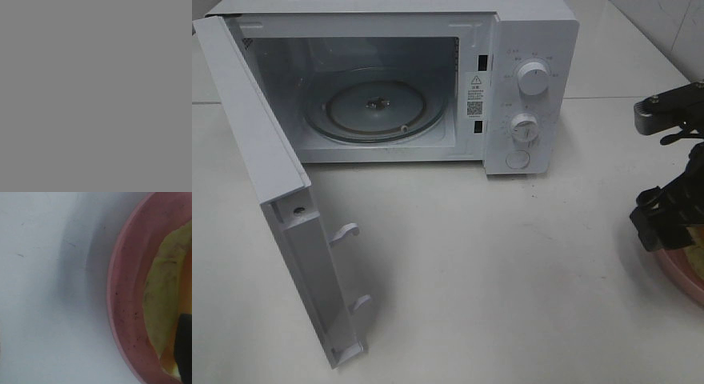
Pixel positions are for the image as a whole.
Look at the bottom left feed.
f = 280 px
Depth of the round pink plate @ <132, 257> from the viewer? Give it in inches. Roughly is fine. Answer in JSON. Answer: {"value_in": 10}
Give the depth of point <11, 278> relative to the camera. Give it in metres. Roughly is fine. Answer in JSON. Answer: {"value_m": 0.23}
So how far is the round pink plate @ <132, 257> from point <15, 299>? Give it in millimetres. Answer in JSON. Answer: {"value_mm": 109}
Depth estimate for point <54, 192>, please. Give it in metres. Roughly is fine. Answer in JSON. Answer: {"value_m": 0.23}
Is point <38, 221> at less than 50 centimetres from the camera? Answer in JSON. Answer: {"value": true}
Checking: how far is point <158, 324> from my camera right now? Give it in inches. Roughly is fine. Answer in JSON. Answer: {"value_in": 9}
